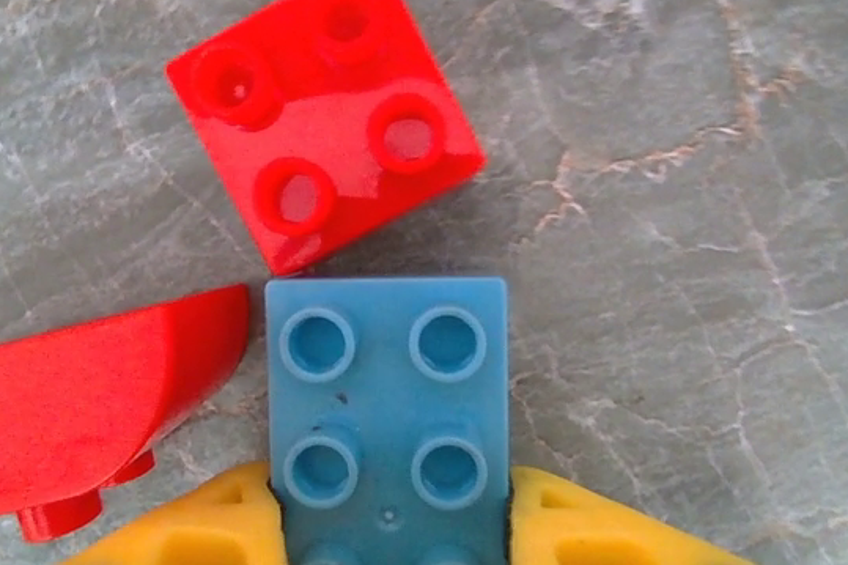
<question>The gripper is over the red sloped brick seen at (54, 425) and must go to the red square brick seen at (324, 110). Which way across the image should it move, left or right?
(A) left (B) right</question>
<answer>(B)</answer>
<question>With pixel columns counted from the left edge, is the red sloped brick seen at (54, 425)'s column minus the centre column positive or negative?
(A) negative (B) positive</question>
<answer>(A)</answer>
